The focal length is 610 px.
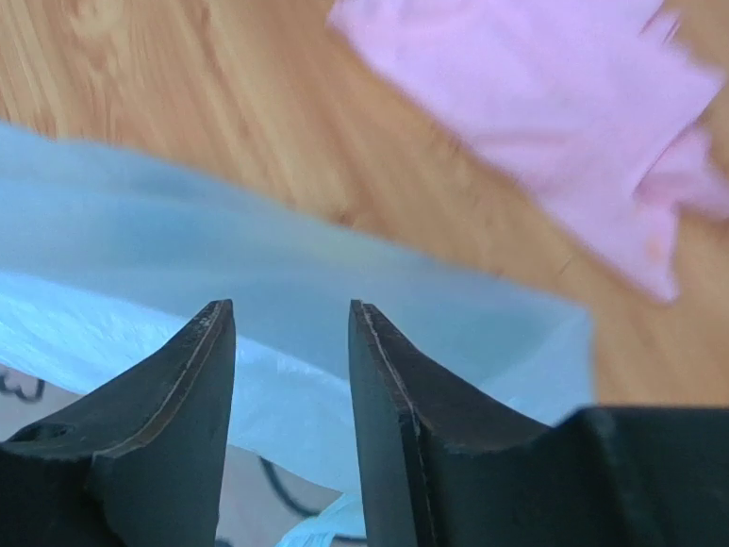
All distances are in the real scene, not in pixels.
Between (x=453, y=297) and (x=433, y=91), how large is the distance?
15.7 cm

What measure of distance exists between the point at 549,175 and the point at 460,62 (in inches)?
4.25

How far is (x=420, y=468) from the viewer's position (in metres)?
0.069

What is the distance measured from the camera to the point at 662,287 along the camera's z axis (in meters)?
0.429

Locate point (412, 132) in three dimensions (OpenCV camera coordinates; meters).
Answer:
(0.035, -0.106, 0.461)

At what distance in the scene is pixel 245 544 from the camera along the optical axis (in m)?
0.359

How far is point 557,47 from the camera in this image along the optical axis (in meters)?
0.472

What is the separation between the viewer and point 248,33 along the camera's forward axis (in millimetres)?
473

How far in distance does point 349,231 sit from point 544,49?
20.7 centimetres

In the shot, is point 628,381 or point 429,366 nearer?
point 429,366

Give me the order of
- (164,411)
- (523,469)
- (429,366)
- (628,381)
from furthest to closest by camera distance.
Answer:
1. (628,381)
2. (429,366)
3. (164,411)
4. (523,469)

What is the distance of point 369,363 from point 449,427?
34 mm

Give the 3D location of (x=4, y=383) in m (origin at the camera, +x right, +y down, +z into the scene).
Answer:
(-0.237, 0.073, 0.377)

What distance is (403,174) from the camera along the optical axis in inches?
17.72

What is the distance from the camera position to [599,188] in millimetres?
437

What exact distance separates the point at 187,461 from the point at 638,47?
48.2 cm

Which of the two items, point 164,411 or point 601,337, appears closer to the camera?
point 164,411

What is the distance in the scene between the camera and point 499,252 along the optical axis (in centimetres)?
44.0

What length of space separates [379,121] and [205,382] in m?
0.382

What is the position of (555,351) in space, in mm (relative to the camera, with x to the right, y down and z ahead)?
(124, 50, 417)

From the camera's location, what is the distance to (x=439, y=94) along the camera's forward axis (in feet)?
1.503

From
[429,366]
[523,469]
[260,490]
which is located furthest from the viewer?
[260,490]

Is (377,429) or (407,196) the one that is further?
(407,196)
